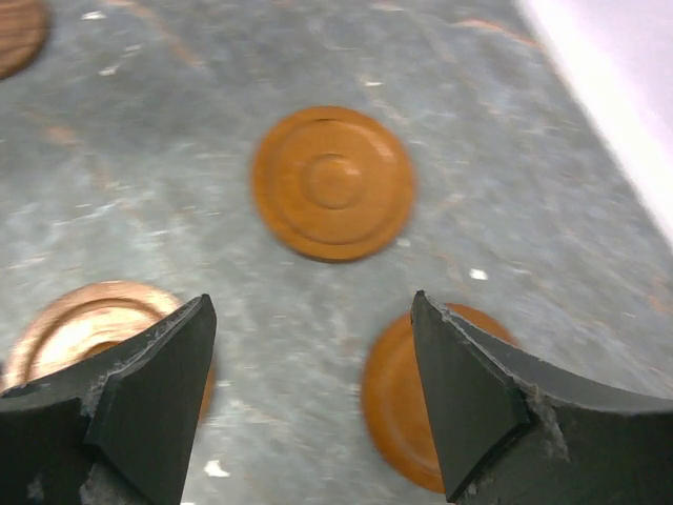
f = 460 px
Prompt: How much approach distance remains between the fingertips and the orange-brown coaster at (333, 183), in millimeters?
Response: 145 millimeters

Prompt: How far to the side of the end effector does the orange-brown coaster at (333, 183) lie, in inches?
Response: 0.5 inches to the right

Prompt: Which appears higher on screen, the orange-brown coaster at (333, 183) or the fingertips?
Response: the orange-brown coaster at (333, 183)

